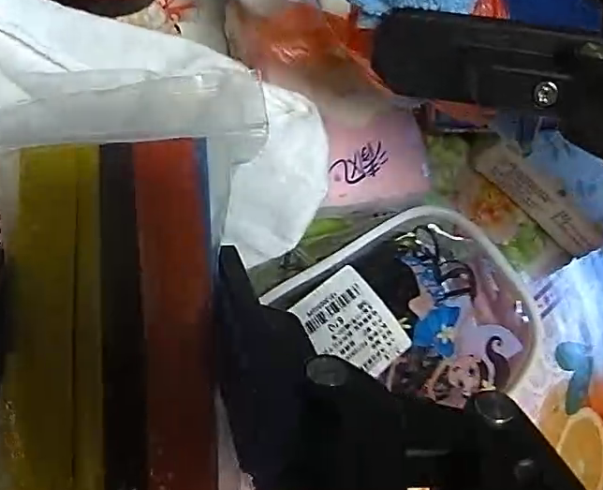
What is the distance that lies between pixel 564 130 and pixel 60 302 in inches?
4.20

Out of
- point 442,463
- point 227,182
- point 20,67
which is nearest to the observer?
point 442,463

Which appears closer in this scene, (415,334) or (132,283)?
(132,283)

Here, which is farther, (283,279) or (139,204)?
(283,279)

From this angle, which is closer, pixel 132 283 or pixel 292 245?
pixel 132 283

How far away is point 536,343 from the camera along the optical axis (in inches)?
6.83

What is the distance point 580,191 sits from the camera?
225mm

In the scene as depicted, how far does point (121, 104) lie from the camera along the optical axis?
0.386ft

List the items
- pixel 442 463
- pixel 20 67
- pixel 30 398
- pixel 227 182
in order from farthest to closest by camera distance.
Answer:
pixel 20 67
pixel 227 182
pixel 30 398
pixel 442 463

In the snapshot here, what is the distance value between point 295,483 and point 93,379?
0.159 ft

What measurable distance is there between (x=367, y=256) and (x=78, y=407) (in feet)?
0.303

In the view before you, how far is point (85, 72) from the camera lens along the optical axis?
0.495ft

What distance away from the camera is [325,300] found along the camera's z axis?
157mm

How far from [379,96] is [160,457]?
129mm

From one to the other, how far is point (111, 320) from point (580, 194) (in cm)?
19.6

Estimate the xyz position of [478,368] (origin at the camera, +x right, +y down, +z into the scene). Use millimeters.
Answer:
(54, 37, 164)

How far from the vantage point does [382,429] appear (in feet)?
0.260

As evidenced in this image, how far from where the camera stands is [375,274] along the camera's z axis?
0.166 m

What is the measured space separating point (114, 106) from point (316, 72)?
7.1 cm

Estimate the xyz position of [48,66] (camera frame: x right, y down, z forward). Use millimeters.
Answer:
(-74, -52, 152)

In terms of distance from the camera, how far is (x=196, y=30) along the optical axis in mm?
194

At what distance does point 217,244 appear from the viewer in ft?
0.392

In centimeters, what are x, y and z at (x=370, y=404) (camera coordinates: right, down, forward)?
(1.1, 2.4, 8.4)
